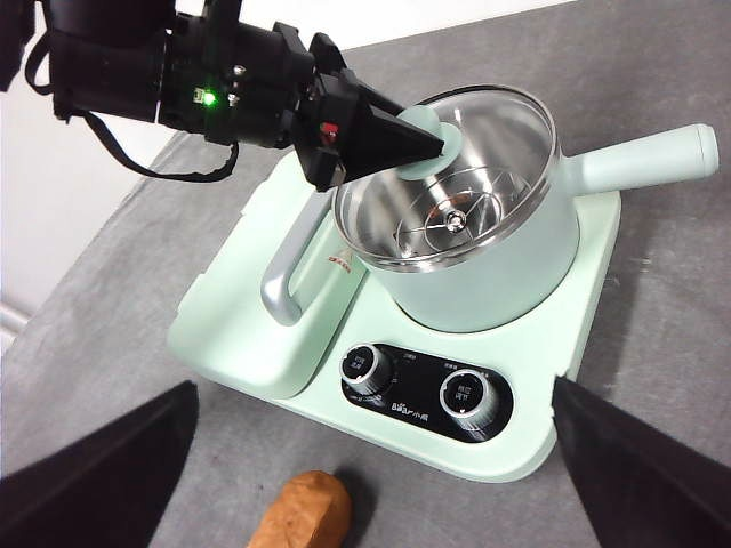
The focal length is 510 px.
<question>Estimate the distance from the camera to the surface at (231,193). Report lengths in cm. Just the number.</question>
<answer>75.9</answer>
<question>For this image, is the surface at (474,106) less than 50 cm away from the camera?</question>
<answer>yes</answer>
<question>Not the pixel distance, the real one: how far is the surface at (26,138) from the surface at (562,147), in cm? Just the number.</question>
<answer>88.4</answer>
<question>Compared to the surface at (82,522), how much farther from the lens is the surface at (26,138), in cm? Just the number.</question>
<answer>81.2</answer>
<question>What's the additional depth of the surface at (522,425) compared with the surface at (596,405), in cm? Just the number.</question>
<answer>21.0</answer>
